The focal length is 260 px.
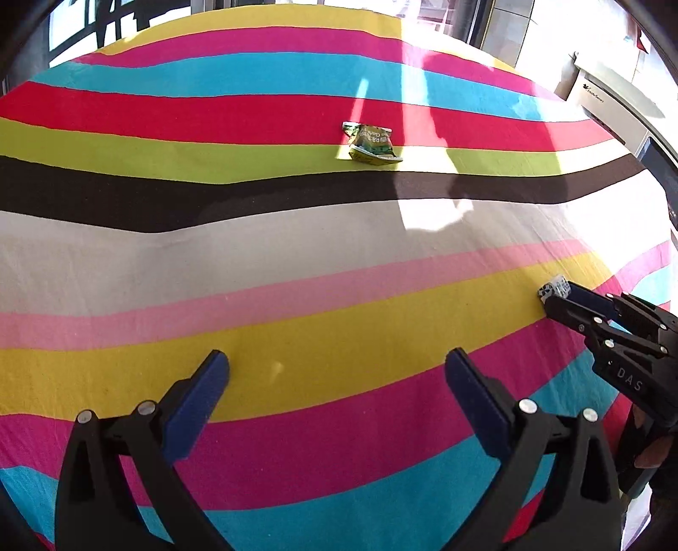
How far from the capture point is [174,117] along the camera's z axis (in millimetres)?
176

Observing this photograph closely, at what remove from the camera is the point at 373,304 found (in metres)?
0.146

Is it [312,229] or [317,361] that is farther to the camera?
[312,229]

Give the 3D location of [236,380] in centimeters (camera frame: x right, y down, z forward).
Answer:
(-4.9, 4.9, 11.2)

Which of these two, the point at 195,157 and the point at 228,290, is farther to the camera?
the point at 195,157

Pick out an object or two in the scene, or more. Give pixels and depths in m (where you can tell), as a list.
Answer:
- white appliance (610, 102)
- striped cloth (254, 237): 0.166 m

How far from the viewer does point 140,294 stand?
12.9 cm

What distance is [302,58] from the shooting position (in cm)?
21.1

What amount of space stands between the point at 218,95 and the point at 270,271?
20.6cm

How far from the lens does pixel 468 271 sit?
16.9cm

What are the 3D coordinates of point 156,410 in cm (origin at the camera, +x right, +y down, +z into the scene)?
(-5.8, 4.2, 6.0)

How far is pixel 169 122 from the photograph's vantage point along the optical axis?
0.172m

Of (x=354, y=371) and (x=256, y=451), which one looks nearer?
(x=256, y=451)

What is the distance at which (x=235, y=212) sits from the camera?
178 mm

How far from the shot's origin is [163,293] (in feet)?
0.436

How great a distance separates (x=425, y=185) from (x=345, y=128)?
0.331ft

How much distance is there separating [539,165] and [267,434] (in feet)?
1.452

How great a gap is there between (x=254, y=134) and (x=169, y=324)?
0.185m
